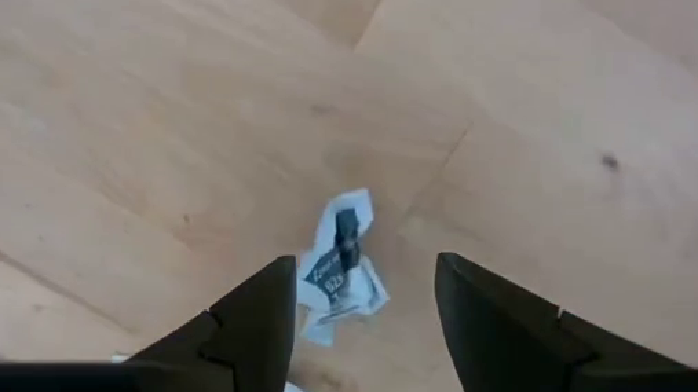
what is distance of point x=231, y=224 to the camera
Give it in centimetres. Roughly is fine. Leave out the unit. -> 16
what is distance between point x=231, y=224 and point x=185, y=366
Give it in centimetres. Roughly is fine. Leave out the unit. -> 11
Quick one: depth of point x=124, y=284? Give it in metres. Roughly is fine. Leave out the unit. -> 0.17
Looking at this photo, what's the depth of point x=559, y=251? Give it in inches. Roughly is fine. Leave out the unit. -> 6
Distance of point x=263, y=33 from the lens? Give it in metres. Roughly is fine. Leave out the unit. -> 0.14
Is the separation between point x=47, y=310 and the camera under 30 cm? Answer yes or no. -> Yes
